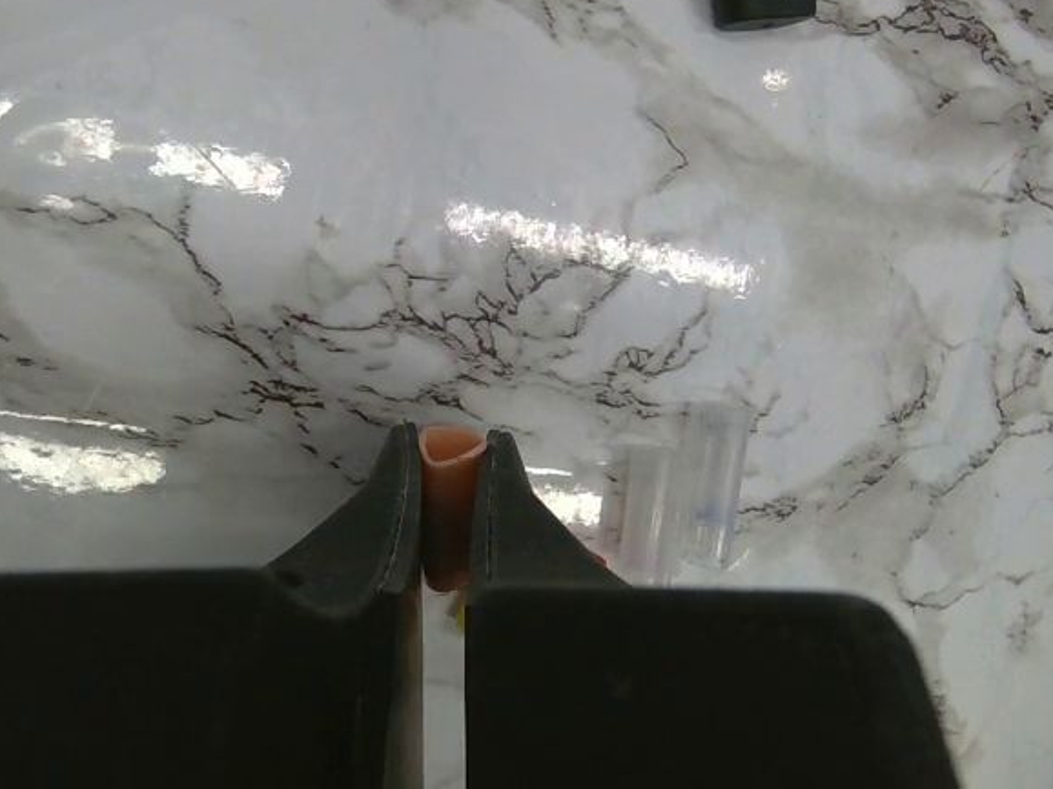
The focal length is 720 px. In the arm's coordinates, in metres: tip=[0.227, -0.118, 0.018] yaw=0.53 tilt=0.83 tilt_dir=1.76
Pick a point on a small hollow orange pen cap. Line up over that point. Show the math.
Small hollow orange pen cap: at (452, 502)
Spot straight below the gripper: (450, 443)
Error right in the image ≈ -0.010 m
Error up in the image ≈ -0.003 m
Image right, in the arm's axes = (cos(yaw), sin(yaw)) = (cos(0.53), sin(0.53)) = (0.863, 0.506)
Image up, in the arm's axes = (-sin(yaw), cos(yaw)) = (-0.506, 0.863)
Move = error right * image right + error up * image up = -0.010 * (0.863, 0.506) + (-0.003) * (-0.506, 0.863) = (-0.007, -0.008) m
New position = tip + move = (0.227, -0.118) + (-0.007, -0.008) = (0.220, -0.126) m
Distance to move = sqrt((-0.007)^2 + (-0.008)^2) = 0.011 m
Already lined up (within 0.02 m)? 0.011 < 0.02, so yes
